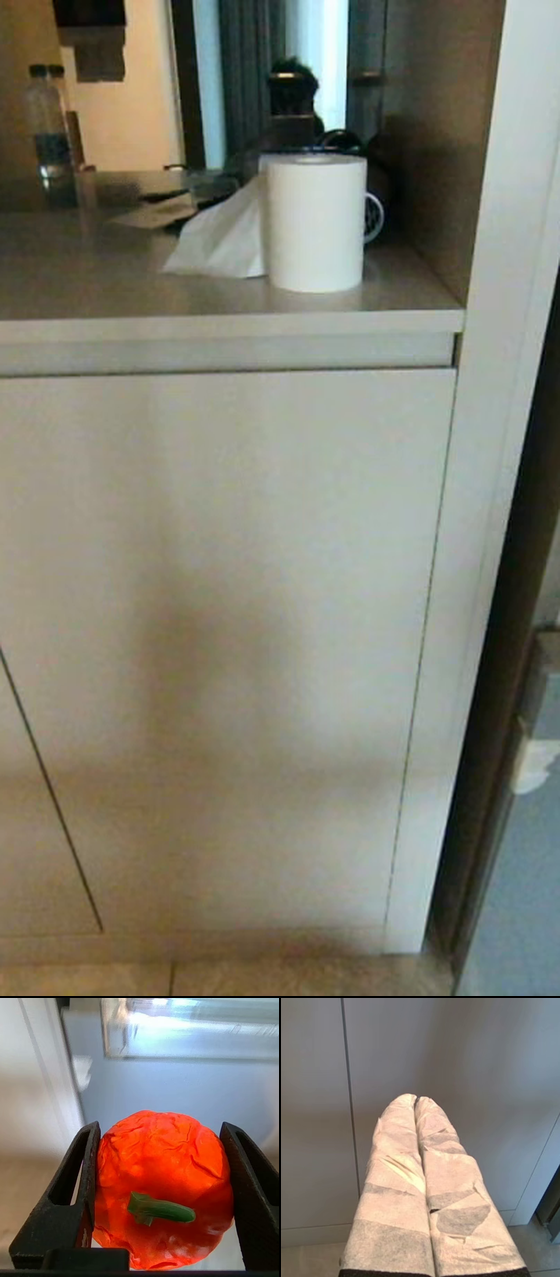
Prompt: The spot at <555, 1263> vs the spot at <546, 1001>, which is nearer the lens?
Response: the spot at <546, 1001>

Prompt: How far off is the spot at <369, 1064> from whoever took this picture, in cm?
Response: approximately 64.9 cm

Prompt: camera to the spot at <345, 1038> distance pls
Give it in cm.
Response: approximately 59.8 cm

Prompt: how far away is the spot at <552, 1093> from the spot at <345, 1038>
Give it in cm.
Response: approximately 46.5 cm

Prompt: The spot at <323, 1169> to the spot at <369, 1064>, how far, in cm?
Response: approximately 31.9 cm

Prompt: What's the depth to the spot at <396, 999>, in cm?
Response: approximately 56.8 cm

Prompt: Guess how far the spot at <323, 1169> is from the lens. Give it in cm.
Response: approximately 84.3 cm

